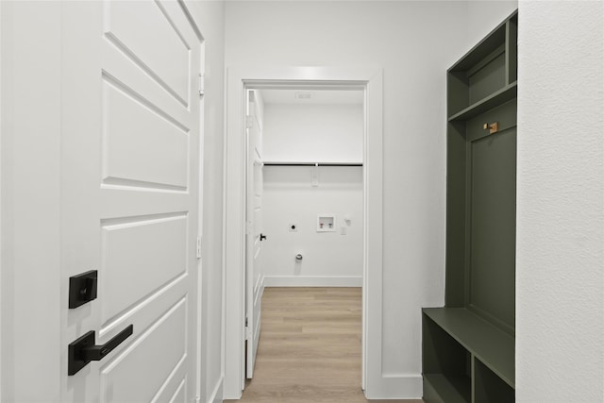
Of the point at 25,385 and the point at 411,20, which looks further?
the point at 411,20

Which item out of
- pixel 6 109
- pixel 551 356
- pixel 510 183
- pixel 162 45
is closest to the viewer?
pixel 6 109

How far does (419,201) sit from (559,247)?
1.59 metres

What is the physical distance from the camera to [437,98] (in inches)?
90.3

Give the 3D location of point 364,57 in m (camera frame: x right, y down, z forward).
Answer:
(0.41, -0.94, 2.29)

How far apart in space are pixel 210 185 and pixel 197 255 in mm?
402

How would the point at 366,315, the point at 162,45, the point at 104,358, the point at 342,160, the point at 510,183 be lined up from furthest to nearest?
the point at 342,160
the point at 366,315
the point at 510,183
the point at 162,45
the point at 104,358

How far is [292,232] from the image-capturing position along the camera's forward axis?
4.97 metres

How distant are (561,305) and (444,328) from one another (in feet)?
4.38

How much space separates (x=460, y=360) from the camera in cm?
221

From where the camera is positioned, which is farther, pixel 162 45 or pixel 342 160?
pixel 342 160

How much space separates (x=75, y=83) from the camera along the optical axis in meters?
0.80

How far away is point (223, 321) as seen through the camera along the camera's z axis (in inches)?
88.4

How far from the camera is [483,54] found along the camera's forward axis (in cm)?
196

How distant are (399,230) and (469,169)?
586 millimetres

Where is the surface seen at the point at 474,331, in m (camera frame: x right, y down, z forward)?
(0.92, 0.70, 1.87)

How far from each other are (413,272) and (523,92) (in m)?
1.62

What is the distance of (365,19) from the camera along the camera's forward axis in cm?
229

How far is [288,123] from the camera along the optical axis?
495cm

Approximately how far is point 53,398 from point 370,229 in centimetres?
182

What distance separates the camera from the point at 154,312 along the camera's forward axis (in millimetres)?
1230

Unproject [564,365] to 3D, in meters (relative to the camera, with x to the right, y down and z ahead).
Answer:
(0.53, 0.33, 0.70)
